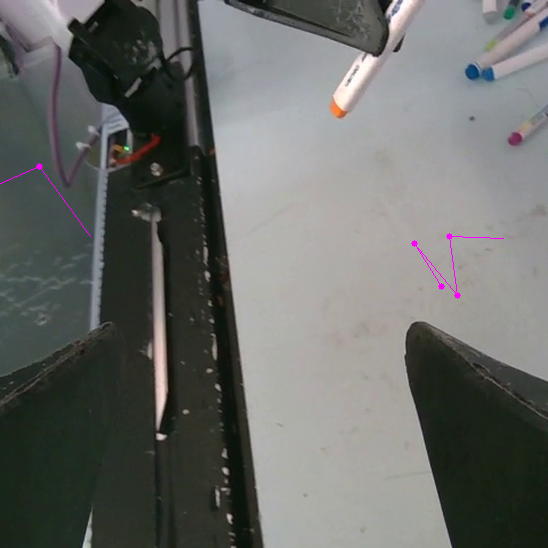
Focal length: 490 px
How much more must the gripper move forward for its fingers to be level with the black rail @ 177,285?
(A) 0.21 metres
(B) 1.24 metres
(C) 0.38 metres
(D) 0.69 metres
A
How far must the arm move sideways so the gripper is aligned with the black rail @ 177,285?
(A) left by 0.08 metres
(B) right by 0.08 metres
A
